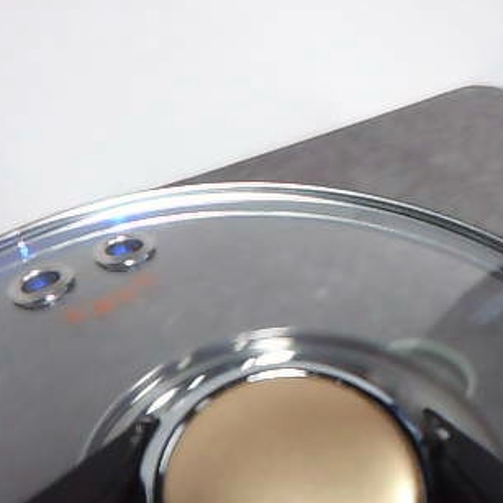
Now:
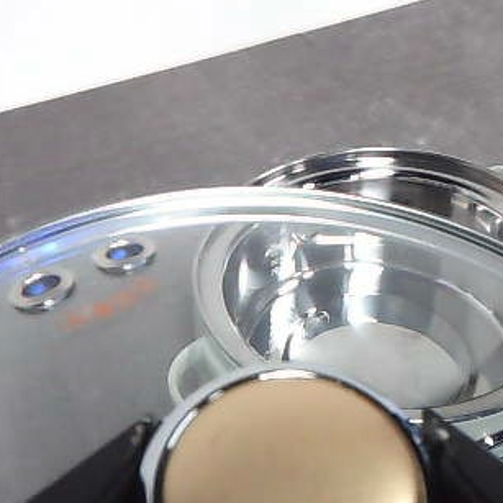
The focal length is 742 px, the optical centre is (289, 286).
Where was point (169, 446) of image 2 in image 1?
moved
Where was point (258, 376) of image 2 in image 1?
moved
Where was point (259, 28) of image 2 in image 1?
[147, 177]
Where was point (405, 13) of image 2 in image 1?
[294, 154]
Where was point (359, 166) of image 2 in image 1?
[254, 351]
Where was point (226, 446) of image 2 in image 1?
moved
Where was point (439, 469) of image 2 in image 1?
on the gripper
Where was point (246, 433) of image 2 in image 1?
moved
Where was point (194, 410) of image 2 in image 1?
moved
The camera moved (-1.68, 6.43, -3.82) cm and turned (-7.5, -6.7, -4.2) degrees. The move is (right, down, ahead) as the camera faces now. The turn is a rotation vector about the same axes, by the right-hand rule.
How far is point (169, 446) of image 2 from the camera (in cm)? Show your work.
Match in image 1: it moved, so can't triangulate
Depth ~ 10.6 cm
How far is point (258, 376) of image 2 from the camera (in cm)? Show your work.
Match in image 1: it moved, so can't triangulate
Depth ~ 11.2 cm
